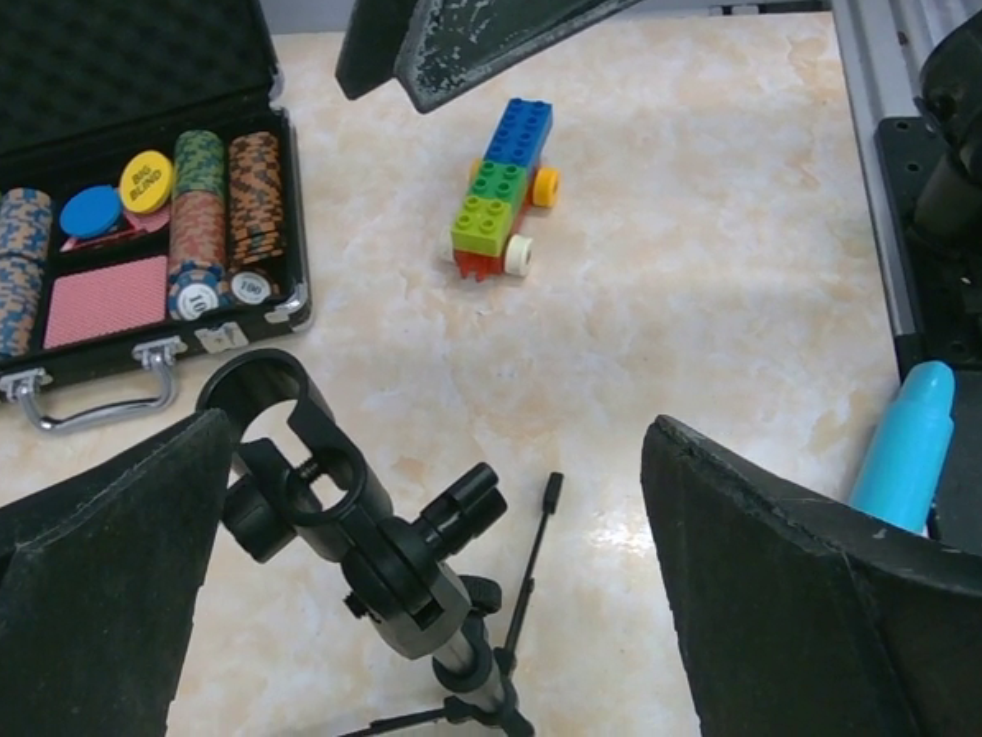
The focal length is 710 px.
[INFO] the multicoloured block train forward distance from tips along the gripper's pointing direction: 30.2 cm
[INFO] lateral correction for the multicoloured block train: right
